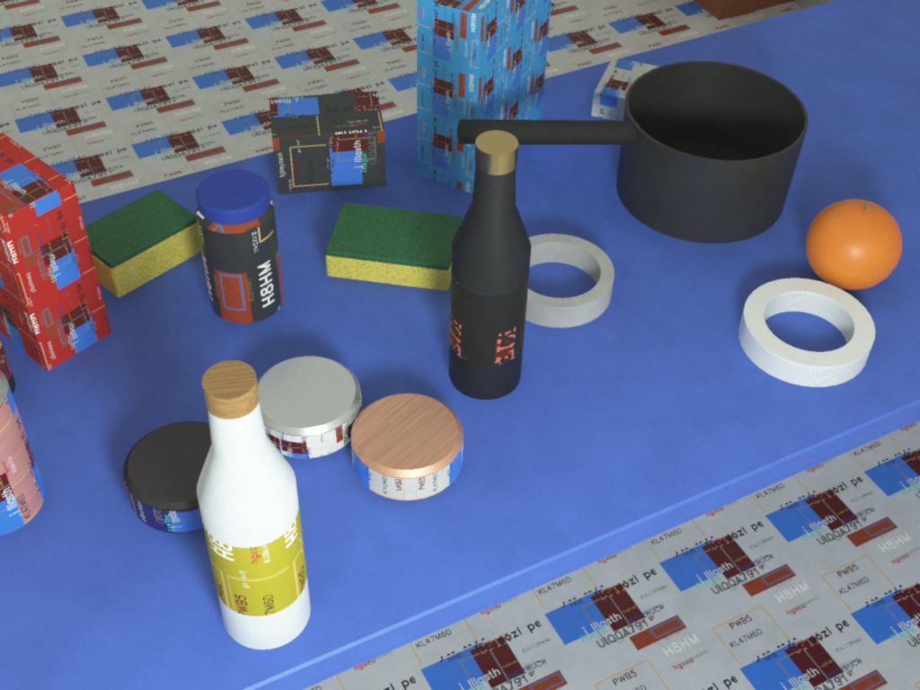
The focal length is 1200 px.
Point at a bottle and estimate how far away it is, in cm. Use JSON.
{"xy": [251, 516], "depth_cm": 70.8}
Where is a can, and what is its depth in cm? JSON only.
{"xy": [309, 406], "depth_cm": 91.8}
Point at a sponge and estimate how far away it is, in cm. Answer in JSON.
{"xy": [392, 246], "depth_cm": 106.4}
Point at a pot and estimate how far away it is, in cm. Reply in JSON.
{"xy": [696, 126], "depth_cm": 122.5}
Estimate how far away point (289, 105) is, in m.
1.157
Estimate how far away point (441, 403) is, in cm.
92.3
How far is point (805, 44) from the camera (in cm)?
139.0
